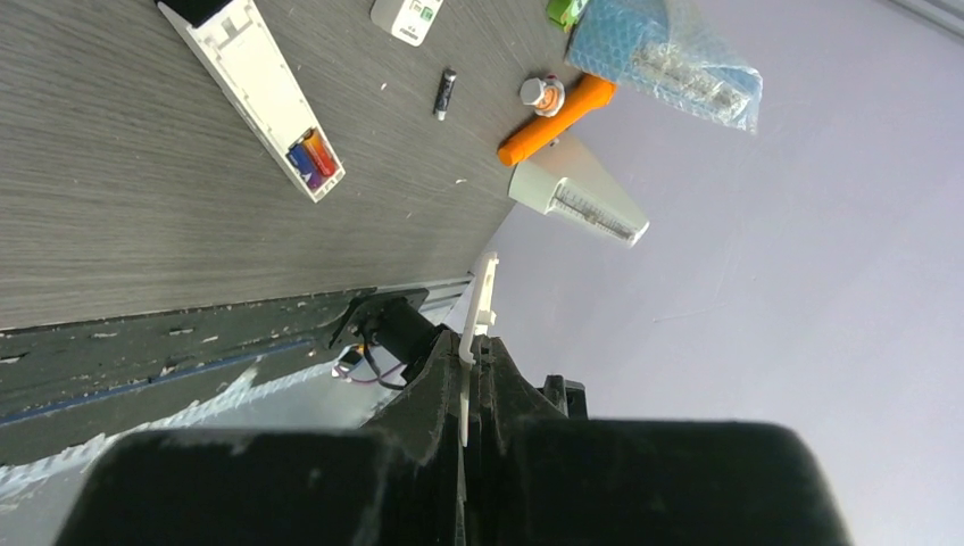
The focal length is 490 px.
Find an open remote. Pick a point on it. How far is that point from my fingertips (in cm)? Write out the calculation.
Where the fingertips would meet: pixel (471, 335), depth ≈ 14.9 cm
Open remote: pixel (256, 97), depth ≈ 23.0 cm
Ahead = object depth - fingertip depth = 23.0 - 14.9 = 8.1 cm
Right of the fingertips ≈ -10.3 cm
Down from the fingertips ≈ -10.2 cm
Distance = √(ahead² + right² + down²) = √(8.1² + (-10.3)² + (-10.2)²) = 16.6 cm
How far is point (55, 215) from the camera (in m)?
0.212
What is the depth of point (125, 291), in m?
0.271
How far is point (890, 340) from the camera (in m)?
0.741
